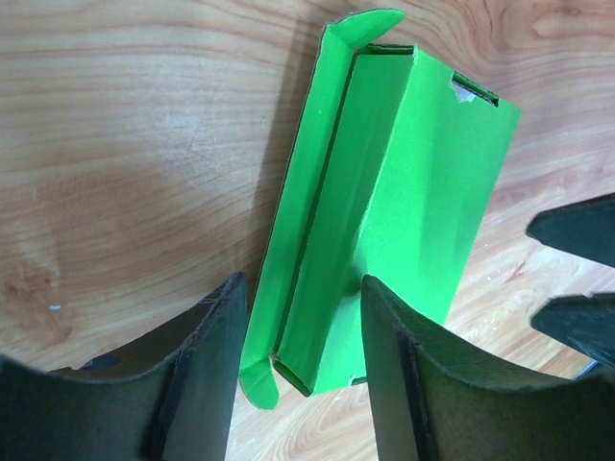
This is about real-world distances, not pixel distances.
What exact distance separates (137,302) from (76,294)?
1.8 centimetres

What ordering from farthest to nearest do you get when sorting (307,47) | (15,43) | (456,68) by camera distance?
(456,68) > (307,47) > (15,43)

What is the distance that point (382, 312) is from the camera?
10.8 cm

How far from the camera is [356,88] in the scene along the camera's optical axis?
142 mm

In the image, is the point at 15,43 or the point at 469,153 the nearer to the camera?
the point at 15,43

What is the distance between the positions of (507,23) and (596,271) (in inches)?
11.78

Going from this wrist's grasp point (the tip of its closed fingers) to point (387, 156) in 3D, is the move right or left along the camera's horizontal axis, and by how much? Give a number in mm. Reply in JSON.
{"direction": "right", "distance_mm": 28}

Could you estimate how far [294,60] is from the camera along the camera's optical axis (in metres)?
0.136

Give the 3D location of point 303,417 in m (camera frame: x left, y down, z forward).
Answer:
(0.002, 0.092, 0.202)

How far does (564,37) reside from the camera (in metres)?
0.225

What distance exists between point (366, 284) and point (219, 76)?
7.9 centimetres

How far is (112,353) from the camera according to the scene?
7.7 cm

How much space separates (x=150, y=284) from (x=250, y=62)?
7.6 cm

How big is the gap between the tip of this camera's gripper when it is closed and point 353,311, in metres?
0.022

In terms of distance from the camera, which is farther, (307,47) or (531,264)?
(531,264)

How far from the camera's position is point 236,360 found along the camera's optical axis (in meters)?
0.124

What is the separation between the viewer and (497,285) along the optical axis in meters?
0.279

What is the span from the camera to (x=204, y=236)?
13.8cm

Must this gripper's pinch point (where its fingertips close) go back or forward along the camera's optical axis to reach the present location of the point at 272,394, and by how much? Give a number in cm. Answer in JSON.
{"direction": "forward", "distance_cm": 3.0}

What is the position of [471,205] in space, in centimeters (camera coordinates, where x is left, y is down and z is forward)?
(-6.9, -1.1, 17.4)

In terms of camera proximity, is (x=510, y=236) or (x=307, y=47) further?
(x=510, y=236)

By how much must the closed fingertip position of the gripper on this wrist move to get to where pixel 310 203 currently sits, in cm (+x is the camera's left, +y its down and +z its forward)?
(-0.3, -2.9, 0.5)

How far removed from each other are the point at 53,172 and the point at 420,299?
140mm

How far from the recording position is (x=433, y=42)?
170mm

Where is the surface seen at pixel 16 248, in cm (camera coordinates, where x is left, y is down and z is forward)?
(7.6, 0.5, 10.7)

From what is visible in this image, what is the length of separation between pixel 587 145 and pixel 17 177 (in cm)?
32.8

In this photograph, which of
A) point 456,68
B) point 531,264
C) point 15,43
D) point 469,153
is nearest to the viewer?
point 15,43
